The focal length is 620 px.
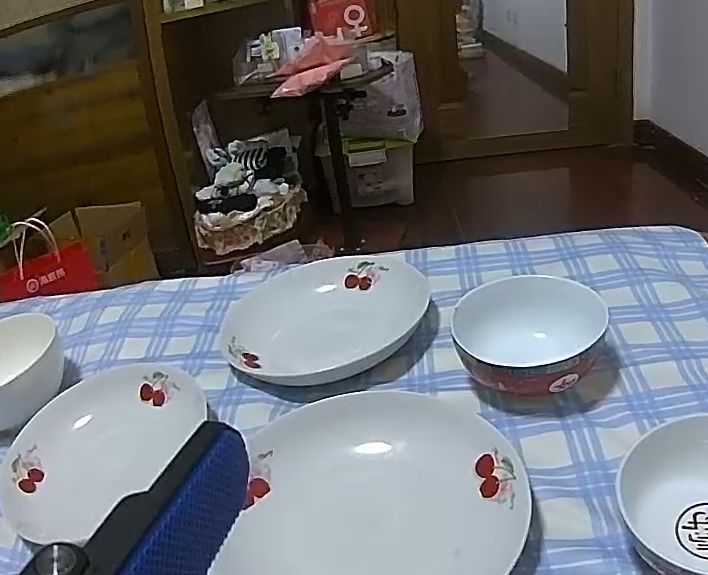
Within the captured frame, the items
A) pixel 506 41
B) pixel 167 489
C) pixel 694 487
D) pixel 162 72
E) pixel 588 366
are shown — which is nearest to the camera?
pixel 167 489

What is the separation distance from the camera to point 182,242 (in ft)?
5.465

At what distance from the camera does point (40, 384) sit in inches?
19.28

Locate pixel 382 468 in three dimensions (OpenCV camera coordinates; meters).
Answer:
(0.015, 0.114, 0.381)

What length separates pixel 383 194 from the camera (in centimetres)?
184.1

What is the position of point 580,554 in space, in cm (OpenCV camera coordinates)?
(11.5, 14.8, 29.7)

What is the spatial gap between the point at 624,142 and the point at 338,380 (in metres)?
2.046

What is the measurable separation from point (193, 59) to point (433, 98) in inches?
34.72

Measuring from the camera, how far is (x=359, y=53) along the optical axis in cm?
138.0

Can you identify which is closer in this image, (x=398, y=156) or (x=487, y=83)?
(x=398, y=156)

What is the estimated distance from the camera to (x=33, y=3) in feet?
4.409

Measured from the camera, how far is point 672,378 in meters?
0.399

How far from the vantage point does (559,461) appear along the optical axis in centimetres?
35.8

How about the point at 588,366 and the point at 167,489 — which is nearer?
the point at 167,489

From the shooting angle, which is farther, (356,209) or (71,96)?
(356,209)

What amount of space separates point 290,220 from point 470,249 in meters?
1.001

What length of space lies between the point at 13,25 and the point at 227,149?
29.00 inches

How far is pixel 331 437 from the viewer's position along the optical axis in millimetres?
402

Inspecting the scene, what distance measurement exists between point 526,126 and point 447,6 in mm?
560

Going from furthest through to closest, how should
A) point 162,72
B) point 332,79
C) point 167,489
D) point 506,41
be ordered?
point 506,41 → point 162,72 → point 332,79 → point 167,489

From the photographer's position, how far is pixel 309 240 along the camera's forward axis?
1.652 meters

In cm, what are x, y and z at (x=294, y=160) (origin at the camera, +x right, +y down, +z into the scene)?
(-17.8, -35.7, 174.4)

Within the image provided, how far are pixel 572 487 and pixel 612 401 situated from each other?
0.083 meters
